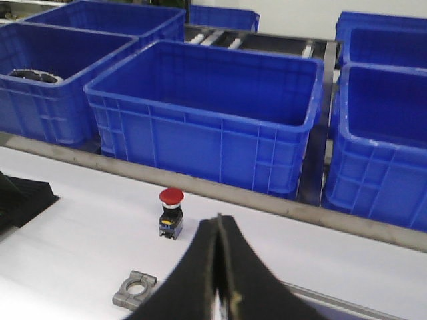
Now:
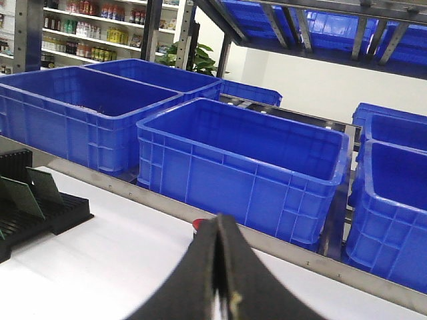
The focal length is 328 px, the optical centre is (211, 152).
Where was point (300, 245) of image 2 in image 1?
[278, 195]
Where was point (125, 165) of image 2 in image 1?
[87, 133]
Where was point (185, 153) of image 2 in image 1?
[143, 115]
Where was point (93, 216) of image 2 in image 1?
[58, 198]
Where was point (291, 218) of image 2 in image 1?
[265, 170]
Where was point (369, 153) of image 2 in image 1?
[345, 82]
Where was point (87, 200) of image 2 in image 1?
[47, 183]
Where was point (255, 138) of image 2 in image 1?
[225, 79]
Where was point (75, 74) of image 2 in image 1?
[16, 32]
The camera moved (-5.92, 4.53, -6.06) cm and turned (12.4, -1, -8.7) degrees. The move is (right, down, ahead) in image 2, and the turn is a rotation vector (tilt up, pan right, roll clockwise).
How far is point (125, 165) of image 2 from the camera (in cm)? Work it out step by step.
Match in image 1: (87, 133)
Lens distortion: small
Corrected for the turn = (87, 133) rotated by (-12.4, 1, 8.7) degrees = (92, 186)
Disparity in x = 92 - 125 = -33 px
Pixels from centre = 92 - 211 = -119 px
Depth = (focal length * move right - pixels from centre * move ahead) / disparity = (328 * (-5.92) - (-119) * (-6.06)) / (-33) = (-1941.76 - 721.14) / (-33) = -2662.9 / (-33) = 80.7 cm
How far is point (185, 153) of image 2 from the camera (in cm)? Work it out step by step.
Match in image 1: (143, 115)
Lens distortion: small
Corrected for the turn = (143, 115) rotated by (-12.4, 1, 8.7) degrees = (150, 177)
Disparity in x = 150 - 185 = -35 px
Pixels from centre = 150 - 211 = -61 px
Depth = (focal length * move right - pixels from centre * move ahead) / disparity = (328 * (-5.92) - (-61) * (-6.06)) / (-35) = (-1941.76 - 369.66) / (-35) = -2311.42 / (-35) = 66.0 cm
